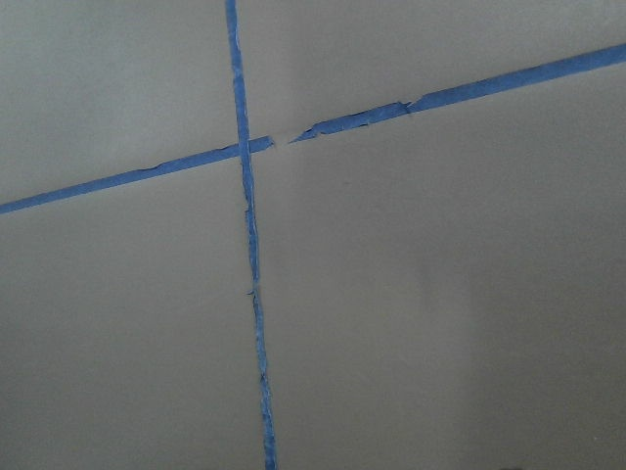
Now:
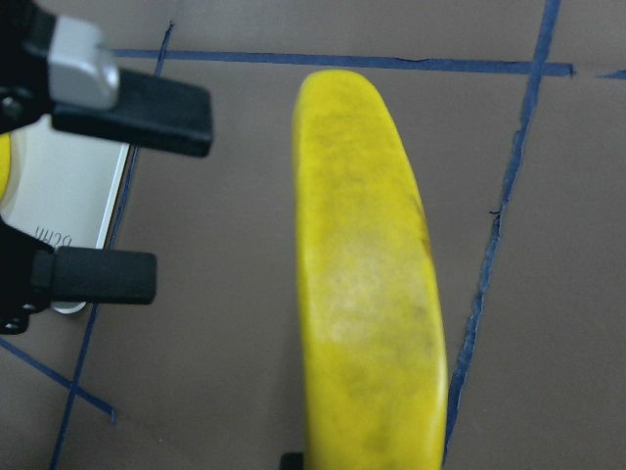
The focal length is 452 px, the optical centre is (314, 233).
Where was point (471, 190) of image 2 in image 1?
[228, 277]
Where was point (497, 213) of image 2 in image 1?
[253, 293]
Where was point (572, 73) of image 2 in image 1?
[271, 145]
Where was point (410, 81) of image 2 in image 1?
[154, 189]
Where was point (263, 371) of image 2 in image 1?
out of view
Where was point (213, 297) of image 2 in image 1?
[57, 449]
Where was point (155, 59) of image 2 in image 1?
out of view
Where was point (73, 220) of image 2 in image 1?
out of view
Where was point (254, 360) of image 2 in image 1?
out of view
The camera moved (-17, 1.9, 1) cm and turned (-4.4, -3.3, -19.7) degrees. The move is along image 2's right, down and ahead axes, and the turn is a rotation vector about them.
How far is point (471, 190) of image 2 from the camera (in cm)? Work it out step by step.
Same point in image 1: (228, 277)
Lens distortion: small
With the camera's turn undone = (228, 277) rotated by (4.4, 3.3, 19.7) degrees = (251, 216)
Disparity in x = 251 - 471 = -220 px
Pixels from centre = 251 - 314 = -63 px
Depth = (focal length * move right - pixels from centre * move ahead) / disparity = (452 * (-17) - (-63) * 1) / (-220) = (-7684 - (-63)) / (-220) = -7621 / (-220) = 34.6 cm
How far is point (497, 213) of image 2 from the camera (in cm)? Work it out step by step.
Same point in image 1: (253, 293)
Lens distortion: small
With the camera's turn undone = (253, 293) rotated by (4.4, 3.3, 19.7) degrees = (269, 239)
Disparity in x = 269 - 497 = -228 px
Pixels from centre = 269 - 314 = -45 px
Depth = (focal length * move right - pixels from centre * move ahead) / disparity = (452 * (-17) - (-45) * 1) / (-228) = (-7684 - (-45)) / (-228) = -7639 / (-228) = 33.5 cm
